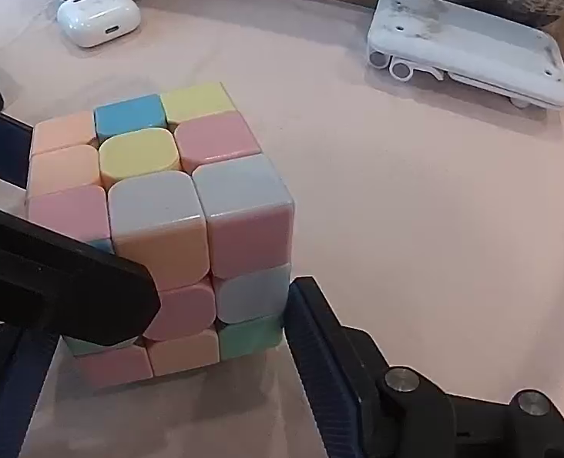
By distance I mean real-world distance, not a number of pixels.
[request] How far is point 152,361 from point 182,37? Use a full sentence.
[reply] Point 182,37 lies at a distance from point 152,361 of about 17.4cm.
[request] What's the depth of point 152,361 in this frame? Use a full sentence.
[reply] From the viewpoint of this photo, point 152,361 is 11.3cm away.
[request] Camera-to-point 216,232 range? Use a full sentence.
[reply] The distance from the camera to point 216,232 is 9.2cm.
